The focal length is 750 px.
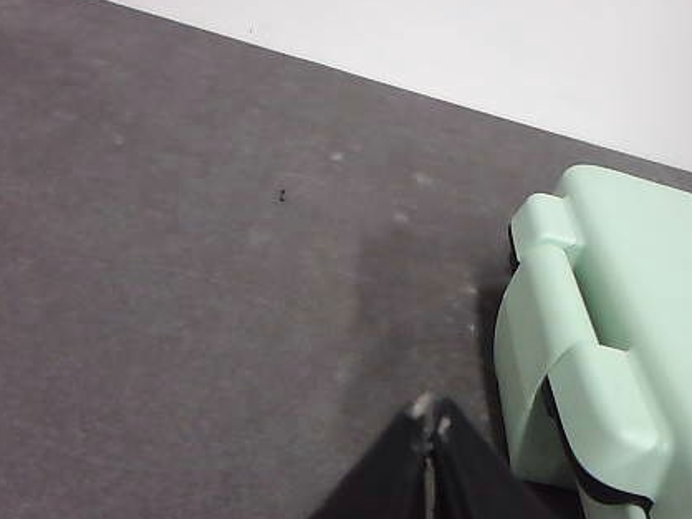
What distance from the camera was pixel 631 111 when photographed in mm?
714

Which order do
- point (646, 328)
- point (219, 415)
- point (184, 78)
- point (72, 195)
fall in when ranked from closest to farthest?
point (646, 328) → point (219, 415) → point (72, 195) → point (184, 78)

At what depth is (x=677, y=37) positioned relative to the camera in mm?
675

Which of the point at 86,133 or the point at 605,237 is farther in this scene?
the point at 86,133

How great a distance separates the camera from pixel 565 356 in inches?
10.41

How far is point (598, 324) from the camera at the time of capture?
0.950 ft

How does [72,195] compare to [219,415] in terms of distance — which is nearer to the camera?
[219,415]

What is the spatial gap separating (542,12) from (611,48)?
0.252 ft

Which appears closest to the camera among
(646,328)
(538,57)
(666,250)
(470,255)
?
(646,328)

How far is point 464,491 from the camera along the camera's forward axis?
0.089m

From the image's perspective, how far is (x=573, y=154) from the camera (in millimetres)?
677

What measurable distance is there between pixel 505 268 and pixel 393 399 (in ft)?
0.519

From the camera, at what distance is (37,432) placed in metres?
0.277

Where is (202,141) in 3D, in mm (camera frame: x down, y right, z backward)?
(-77, -92, -502)

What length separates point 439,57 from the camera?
0.697 metres

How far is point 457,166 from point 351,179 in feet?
0.358

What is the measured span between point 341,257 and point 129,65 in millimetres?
261

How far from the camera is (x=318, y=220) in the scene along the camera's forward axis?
17.77 inches

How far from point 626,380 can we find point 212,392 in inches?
6.37

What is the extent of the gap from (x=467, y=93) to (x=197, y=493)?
0.532m

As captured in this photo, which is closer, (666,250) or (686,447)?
(686,447)

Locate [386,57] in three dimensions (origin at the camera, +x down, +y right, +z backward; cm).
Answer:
(-19.0, 3.8, -70.0)

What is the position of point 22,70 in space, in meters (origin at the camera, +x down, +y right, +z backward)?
(-0.124, -0.210, -0.519)
